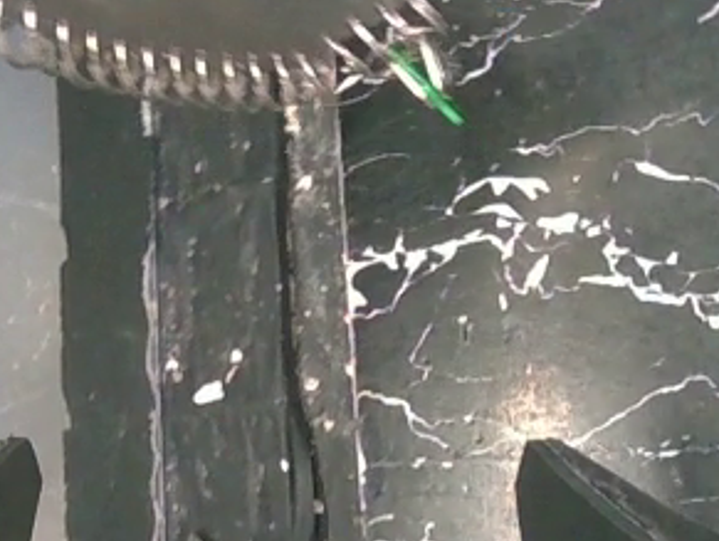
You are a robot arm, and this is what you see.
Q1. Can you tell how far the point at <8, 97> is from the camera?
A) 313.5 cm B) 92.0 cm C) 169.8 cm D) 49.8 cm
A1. D

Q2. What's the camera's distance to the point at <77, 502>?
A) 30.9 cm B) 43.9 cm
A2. B

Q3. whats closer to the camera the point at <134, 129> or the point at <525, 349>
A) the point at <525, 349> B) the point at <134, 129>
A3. A

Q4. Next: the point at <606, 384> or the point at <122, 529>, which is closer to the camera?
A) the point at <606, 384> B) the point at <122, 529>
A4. A

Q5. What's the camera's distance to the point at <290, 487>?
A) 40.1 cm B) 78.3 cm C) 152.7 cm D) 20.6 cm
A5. A

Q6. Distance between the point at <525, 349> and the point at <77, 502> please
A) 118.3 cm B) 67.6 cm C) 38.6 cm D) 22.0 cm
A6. D

